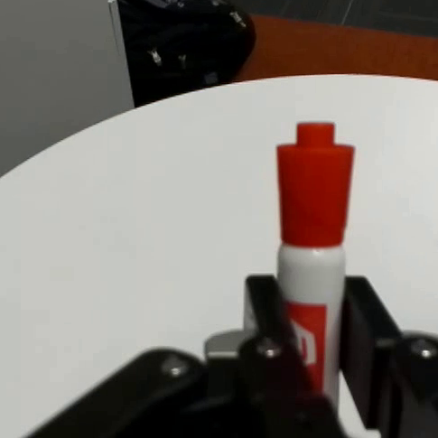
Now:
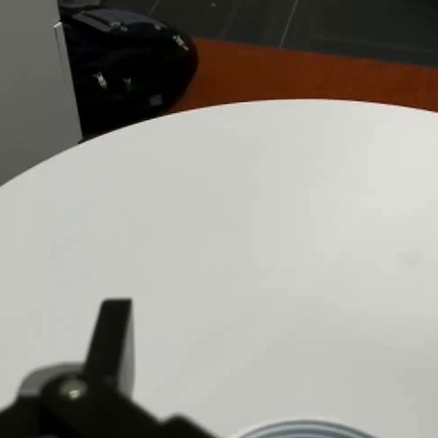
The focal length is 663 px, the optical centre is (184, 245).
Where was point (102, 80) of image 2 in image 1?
[157, 57]
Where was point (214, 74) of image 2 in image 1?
[271, 51]
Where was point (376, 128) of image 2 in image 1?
[423, 105]
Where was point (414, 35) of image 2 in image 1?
out of view
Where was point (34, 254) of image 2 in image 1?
[60, 226]
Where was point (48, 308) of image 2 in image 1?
[69, 281]
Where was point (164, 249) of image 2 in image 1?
[191, 226]
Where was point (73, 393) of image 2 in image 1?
on the gripper
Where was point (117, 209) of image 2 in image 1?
[146, 184]
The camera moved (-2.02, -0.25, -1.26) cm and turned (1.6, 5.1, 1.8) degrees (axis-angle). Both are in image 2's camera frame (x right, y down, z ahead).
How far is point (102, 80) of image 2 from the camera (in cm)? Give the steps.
Match in image 1: (157, 57)
Lens distortion: small
Without the rotation = (157, 57) rotated by (-1.6, -5.1, -1.8) degrees = (92, 77)
Shift in x = 92 − 102 = -10 px
Pixels from centre = 92 − 184 = -92 px
Depth = (focal length × move right − pixels from centre × move ahead) ÷ shift = (663 × (-2.02) − (-92) × (-1.26)) ÷ (-10) = (-1339.26 − 115.92) ÷ (-10) = -1455.18 ÷ (-10) = 145.5 cm
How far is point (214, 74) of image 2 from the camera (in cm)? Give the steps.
Match in image 1: (271, 51)
Lens distortion: small
Without the rotation = (271, 51) rotated by (-1.6, -5.1, -1.8) degrees = (205, 71)
Shift in x = 205 − 214 = -9 px, too small to triangulate
Depth by eye ≈ 170.5 cm
